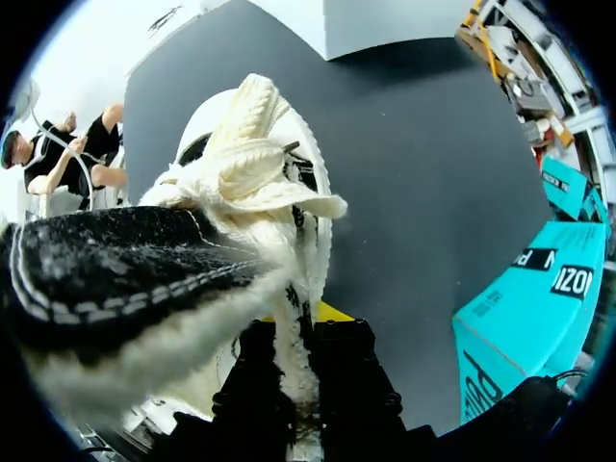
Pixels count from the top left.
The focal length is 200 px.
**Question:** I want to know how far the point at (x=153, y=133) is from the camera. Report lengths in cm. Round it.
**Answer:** 24

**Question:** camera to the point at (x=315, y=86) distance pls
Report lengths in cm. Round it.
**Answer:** 21

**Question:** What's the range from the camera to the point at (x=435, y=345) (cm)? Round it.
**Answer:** 20

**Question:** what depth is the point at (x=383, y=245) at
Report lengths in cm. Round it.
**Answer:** 21

